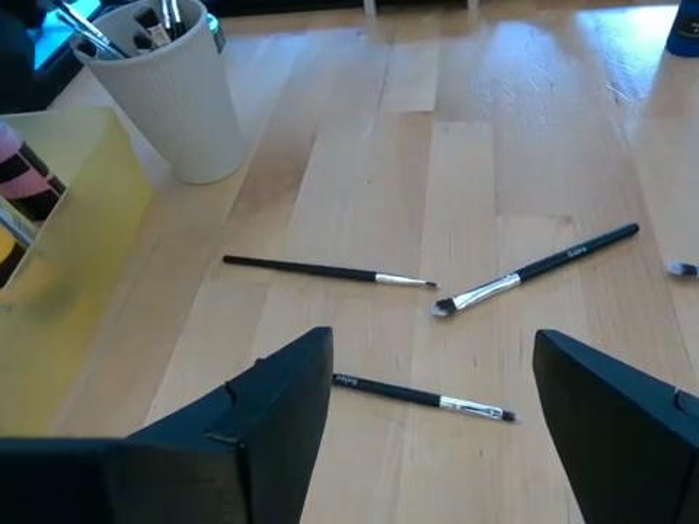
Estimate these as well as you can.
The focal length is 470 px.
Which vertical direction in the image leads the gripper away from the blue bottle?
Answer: Down
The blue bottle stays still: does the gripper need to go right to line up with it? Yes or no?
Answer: Yes
